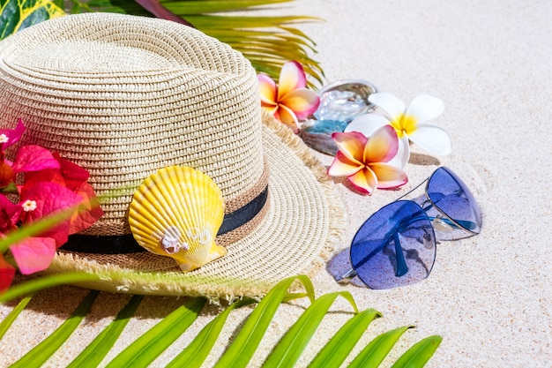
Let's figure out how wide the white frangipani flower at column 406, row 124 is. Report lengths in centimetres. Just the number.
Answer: 7.9
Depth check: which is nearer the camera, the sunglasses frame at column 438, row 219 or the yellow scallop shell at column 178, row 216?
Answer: yellow scallop shell
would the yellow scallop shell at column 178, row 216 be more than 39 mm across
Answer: yep
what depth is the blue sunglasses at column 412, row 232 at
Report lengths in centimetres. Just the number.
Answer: 69.5
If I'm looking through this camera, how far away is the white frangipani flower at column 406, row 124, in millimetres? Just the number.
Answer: 835
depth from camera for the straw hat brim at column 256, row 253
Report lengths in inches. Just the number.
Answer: 26.7
